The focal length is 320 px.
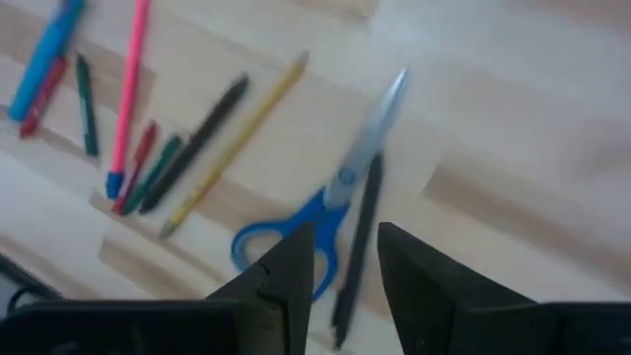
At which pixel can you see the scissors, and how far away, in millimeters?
(325, 213), 224 millimeters

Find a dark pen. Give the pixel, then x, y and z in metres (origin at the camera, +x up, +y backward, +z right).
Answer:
(357, 246), at (-0.046, -0.226, 0.029)

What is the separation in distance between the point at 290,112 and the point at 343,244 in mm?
102

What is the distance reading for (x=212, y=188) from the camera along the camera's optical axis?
25.3 cm

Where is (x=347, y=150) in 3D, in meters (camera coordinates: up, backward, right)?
(0.021, -0.224, 0.022)

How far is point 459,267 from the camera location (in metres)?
0.07

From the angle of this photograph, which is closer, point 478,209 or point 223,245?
point 478,209

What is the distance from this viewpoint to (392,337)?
0.743ft

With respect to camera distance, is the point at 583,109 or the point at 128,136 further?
the point at 128,136

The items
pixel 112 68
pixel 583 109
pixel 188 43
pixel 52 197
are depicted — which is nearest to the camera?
pixel 583 109

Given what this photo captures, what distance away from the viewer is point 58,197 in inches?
11.63

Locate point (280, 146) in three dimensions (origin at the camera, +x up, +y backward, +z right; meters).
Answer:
(0.025, -0.236, -0.026)

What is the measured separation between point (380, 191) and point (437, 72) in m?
0.09

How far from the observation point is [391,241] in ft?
0.29

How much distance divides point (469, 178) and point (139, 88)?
0.26 metres

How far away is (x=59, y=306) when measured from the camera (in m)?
0.04

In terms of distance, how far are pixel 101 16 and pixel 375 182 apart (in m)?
0.27

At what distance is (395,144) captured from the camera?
0.705 ft

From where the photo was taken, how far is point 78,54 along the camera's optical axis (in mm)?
274
